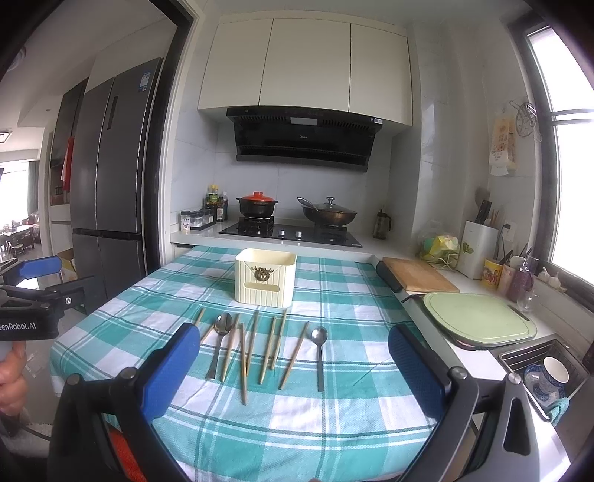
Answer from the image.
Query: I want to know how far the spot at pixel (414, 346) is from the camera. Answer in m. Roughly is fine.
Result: 0.09 m
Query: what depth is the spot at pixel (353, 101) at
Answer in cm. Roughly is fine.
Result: 101 cm
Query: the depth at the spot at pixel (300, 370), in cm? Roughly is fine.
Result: 39 cm
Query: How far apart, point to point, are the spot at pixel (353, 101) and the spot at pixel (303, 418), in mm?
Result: 1355 mm
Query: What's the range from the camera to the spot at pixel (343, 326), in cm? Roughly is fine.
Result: 55 cm
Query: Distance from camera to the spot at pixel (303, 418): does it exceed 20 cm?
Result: Yep
